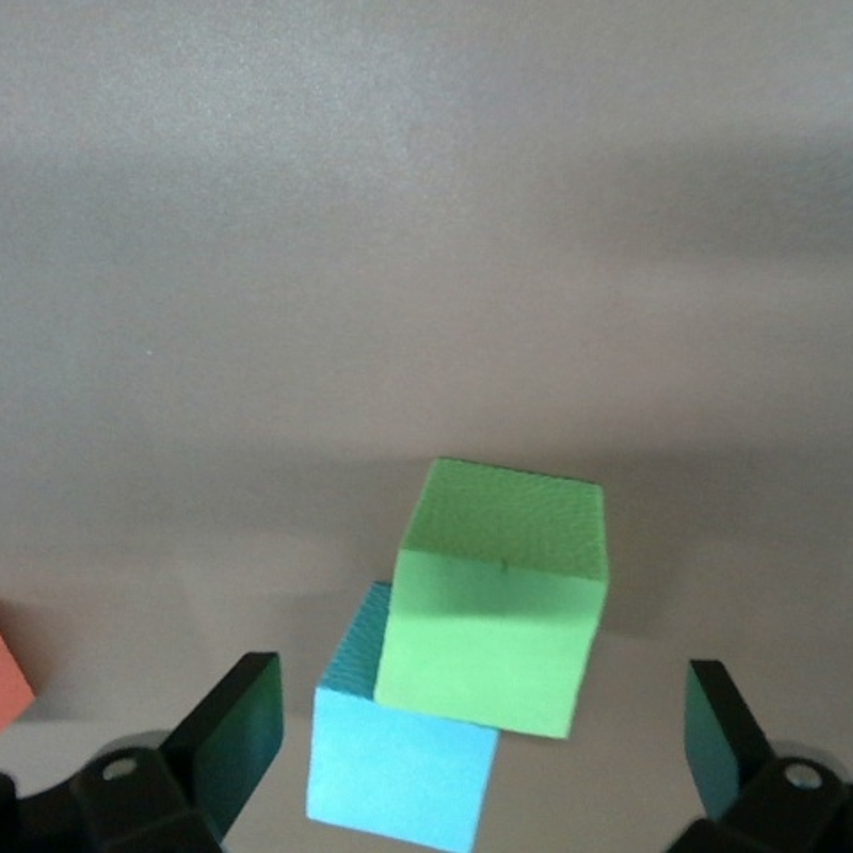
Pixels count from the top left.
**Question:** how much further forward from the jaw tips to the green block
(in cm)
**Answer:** Around 3.2 cm.

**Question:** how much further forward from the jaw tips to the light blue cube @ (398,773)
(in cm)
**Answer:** Around 5.7 cm.

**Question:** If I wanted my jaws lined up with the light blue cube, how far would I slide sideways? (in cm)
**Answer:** 3.2 cm to the left.

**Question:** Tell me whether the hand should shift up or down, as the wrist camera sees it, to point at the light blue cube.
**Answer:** Down.

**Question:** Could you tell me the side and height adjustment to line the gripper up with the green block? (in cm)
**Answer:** 0.2 cm to the right; 1.7 cm up.

